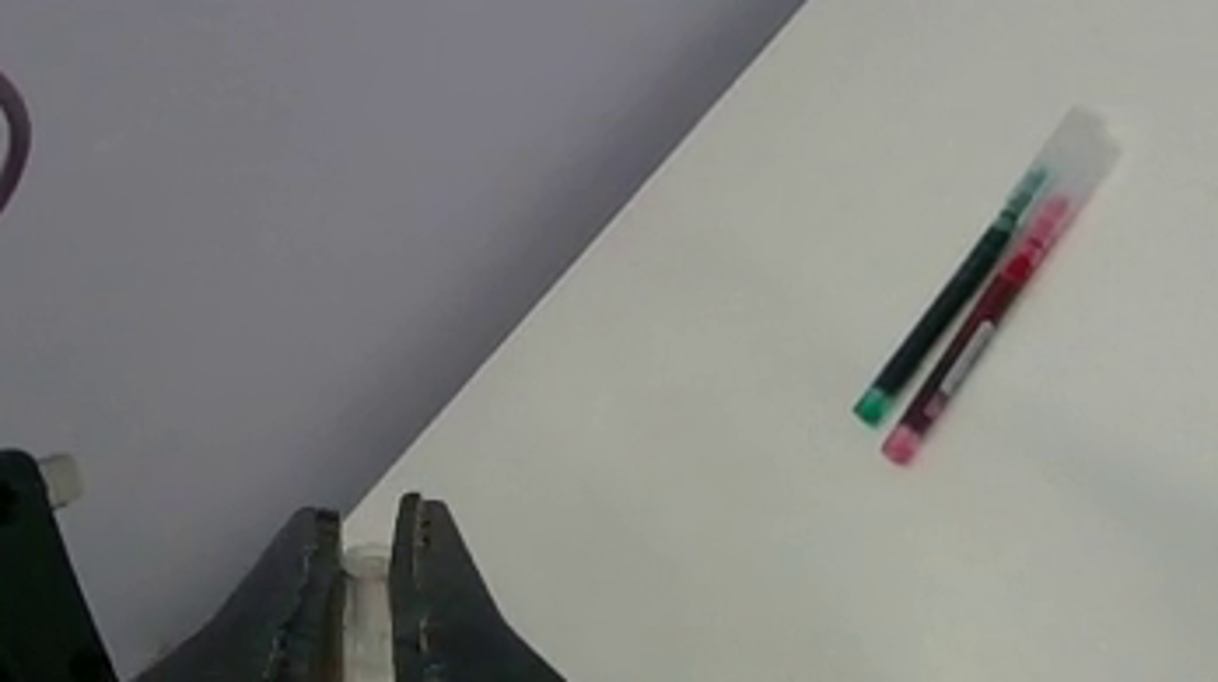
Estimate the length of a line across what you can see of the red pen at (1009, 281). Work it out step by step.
Physical size ≈ 14.0 cm
Endpoints: (889, 459), (1105, 140)
Size in pixels = √((1105 − 889)² + (459 − 140)²) = 385 px
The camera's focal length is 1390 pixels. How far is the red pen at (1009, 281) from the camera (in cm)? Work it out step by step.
Distance from the camera = focal length × physical size ÷ size in pixels = 1390 × 14.0 ÷ 385 = 50.5 cm
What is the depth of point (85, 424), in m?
0.70
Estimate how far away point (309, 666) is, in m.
0.10
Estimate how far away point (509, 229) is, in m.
0.72
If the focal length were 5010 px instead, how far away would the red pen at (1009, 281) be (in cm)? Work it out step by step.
Distance from the camera = focal length × physical size ÷ size in pixels = 5010 × 14.0 ÷ 385 = 182.2 cm
